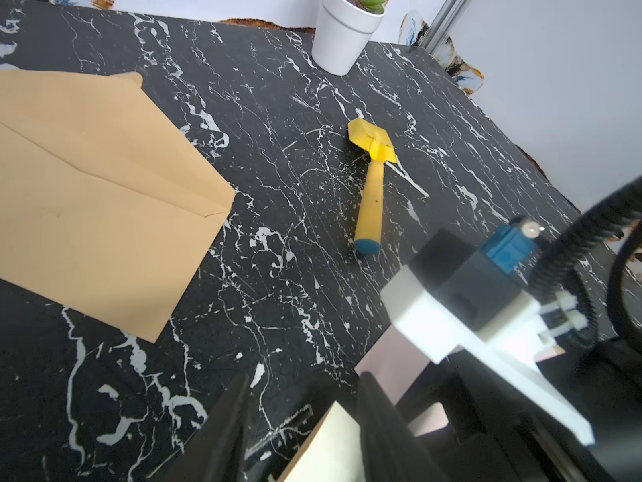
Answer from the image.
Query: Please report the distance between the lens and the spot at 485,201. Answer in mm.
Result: 403 mm
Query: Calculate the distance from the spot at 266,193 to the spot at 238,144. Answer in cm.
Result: 6.1 cm
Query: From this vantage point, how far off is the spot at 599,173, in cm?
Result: 50.5 cm
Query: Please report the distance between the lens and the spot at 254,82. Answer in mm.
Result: 325 mm
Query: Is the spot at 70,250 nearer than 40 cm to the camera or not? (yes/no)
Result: yes
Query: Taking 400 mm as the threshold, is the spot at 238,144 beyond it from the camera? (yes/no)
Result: no
